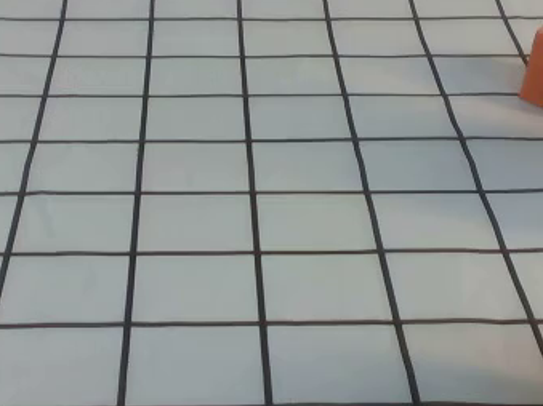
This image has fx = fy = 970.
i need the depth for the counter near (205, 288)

376 mm

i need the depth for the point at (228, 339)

354 mm

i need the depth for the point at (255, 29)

549 mm

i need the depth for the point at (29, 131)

458 mm

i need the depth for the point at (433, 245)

403 mm

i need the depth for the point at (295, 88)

500 mm

